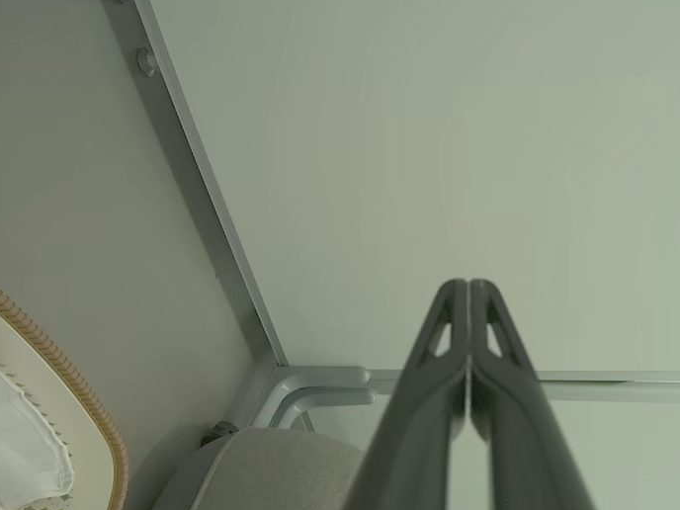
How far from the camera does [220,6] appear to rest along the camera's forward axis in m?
0.684

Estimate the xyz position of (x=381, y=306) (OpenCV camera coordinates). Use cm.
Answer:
(7.3, 9.1, 84.2)

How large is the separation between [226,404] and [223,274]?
24.3cm

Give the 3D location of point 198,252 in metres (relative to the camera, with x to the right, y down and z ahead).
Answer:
(-0.238, -0.001, 0.912)

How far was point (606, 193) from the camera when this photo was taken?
610mm

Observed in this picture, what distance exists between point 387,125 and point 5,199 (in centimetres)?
45.1

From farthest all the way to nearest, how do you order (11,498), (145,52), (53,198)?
1. (145,52)
2. (53,198)
3. (11,498)

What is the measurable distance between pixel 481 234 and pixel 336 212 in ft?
0.752

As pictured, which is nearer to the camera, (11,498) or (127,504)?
(11,498)

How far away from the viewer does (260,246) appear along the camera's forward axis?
0.850m

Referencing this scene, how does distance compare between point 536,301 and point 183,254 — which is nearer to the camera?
point 536,301

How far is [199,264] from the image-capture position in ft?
2.978

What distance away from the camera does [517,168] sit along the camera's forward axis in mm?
652

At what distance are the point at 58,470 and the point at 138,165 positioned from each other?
1.459 feet

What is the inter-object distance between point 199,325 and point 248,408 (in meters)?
0.221

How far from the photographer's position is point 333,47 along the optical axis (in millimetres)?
668

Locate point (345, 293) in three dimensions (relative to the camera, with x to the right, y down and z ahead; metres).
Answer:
(0.012, 0.067, 0.849)

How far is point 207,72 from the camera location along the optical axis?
73.1 centimetres

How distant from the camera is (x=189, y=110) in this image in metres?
0.765

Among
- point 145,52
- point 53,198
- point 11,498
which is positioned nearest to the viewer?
point 11,498

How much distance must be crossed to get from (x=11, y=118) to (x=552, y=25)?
0.629 meters

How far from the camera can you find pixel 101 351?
2.283 ft
